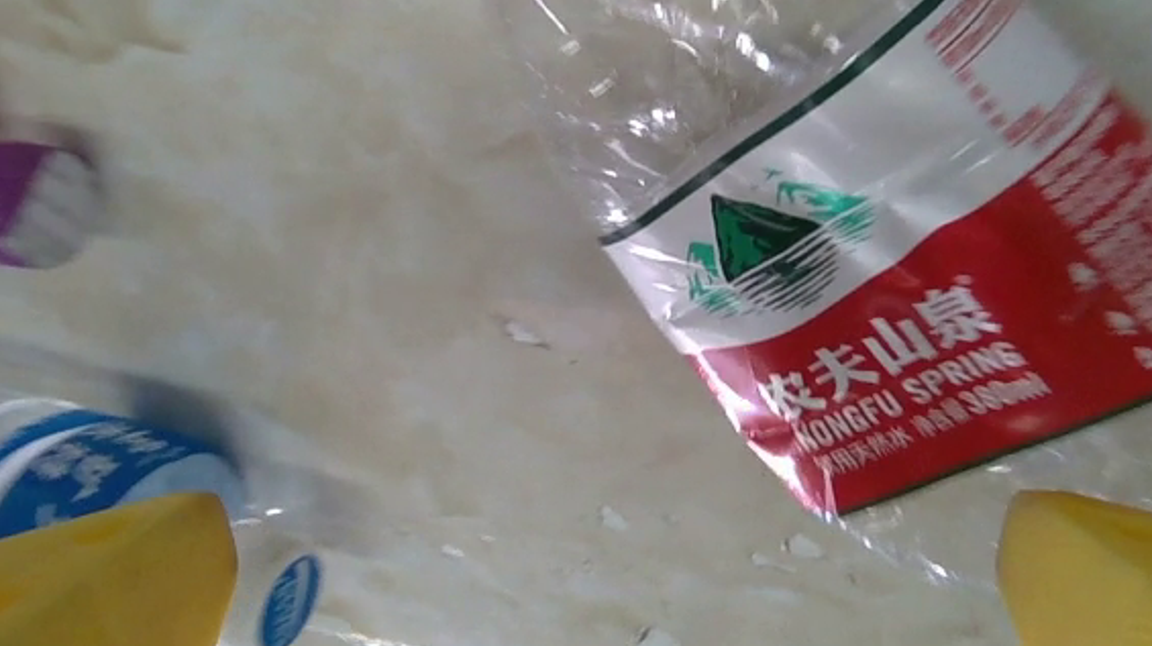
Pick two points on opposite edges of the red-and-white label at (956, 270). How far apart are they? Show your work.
Actual size ≈ 7.8 cm
Edge pixels: (747, 437), (1143, 123)
Apparent size = √((1143 - 747)² + (437 - 123)²) = 505 px
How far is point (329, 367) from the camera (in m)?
0.214
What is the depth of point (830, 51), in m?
0.141
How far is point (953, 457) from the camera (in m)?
0.126
